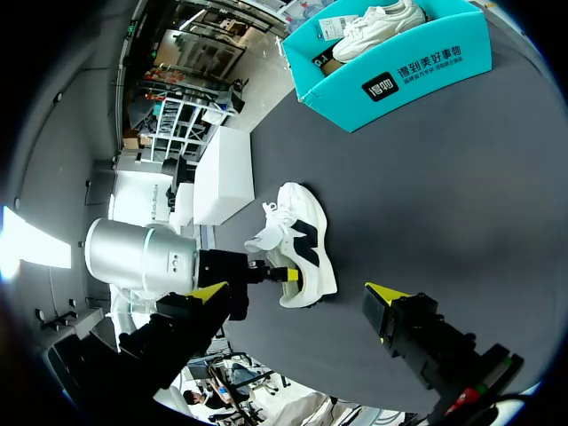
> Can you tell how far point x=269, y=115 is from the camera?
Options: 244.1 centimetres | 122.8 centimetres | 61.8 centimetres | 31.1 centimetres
61.8 centimetres
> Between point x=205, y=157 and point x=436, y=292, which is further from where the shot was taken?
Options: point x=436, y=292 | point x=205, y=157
point x=205, y=157
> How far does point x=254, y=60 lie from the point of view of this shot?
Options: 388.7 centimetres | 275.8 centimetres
275.8 centimetres
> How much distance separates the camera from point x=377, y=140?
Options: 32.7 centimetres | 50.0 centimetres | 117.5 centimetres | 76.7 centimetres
32.7 centimetres
